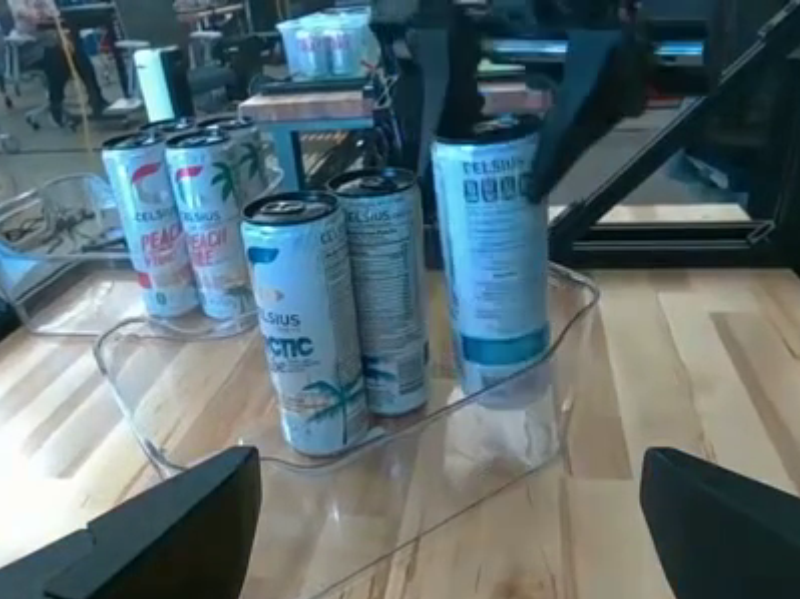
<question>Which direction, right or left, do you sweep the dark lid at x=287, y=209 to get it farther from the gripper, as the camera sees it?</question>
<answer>left</answer>
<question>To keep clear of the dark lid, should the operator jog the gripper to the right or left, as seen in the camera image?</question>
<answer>right</answer>
